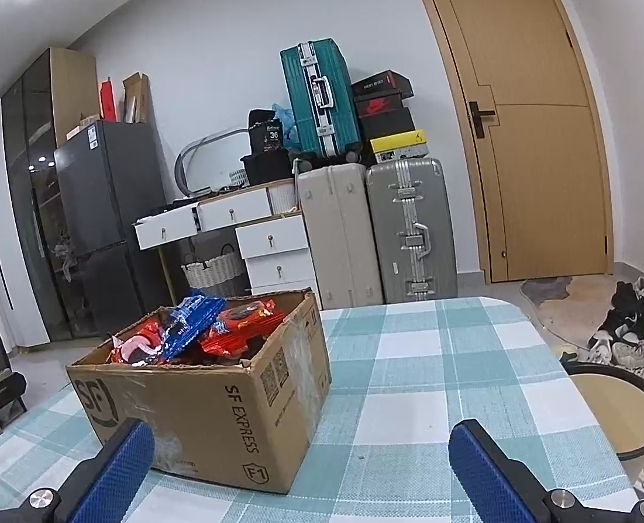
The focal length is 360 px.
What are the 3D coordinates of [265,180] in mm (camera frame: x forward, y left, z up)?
(1752, 276, 412)

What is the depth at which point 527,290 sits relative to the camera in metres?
1.759

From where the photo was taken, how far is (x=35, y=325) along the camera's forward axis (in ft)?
7.705

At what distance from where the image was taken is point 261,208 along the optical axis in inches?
67.84

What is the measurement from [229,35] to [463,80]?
1496mm

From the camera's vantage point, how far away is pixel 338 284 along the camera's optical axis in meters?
1.708

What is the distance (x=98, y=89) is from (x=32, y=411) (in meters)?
2.881

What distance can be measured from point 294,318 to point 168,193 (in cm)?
236.5

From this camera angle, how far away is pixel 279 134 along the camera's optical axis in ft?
5.665

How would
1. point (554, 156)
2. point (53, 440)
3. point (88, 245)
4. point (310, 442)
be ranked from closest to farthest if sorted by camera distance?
point (310, 442) → point (53, 440) → point (554, 156) → point (88, 245)

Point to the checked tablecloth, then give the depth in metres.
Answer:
[402, 502], 0.181 metres

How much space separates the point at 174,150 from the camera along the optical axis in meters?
2.262

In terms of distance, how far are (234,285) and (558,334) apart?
1617 mm

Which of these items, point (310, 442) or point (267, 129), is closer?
point (310, 442)

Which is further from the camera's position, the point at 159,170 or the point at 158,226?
the point at 159,170

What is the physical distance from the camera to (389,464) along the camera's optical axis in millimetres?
218

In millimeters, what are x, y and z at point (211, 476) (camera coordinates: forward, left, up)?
(214, 79, -152)

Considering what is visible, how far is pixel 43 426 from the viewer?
0.343 metres
